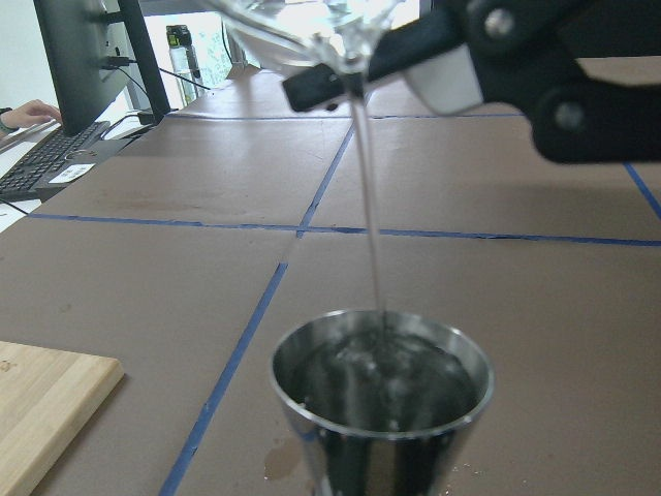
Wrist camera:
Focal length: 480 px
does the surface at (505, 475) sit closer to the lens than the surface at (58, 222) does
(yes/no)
Yes
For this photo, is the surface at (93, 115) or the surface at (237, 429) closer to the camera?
surface at (237, 429)
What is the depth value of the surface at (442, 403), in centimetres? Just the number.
11.9
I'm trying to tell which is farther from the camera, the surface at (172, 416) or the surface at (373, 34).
surface at (172, 416)
